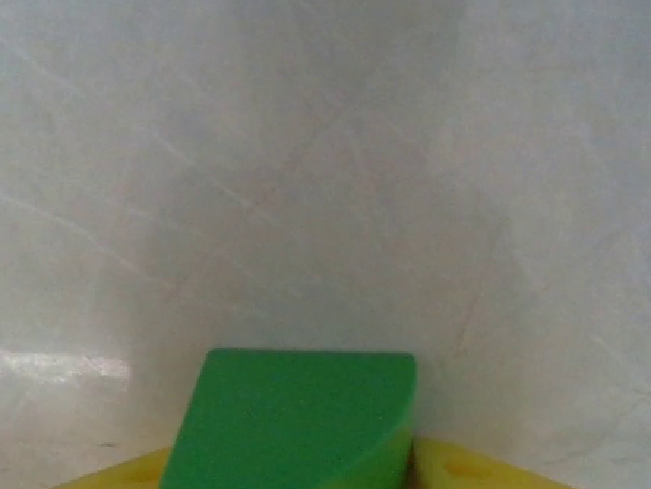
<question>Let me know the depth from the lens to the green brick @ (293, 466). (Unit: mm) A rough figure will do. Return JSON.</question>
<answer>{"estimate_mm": 69}</answer>
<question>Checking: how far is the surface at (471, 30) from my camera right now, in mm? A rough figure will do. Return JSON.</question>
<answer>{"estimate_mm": 71}</answer>
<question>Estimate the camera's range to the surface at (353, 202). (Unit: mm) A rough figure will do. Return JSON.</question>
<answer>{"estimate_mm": 79}</answer>
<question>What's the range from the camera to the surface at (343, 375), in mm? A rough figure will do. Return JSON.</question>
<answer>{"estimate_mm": 83}</answer>
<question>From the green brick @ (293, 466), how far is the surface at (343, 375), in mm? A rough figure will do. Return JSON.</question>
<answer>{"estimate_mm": 17}</answer>
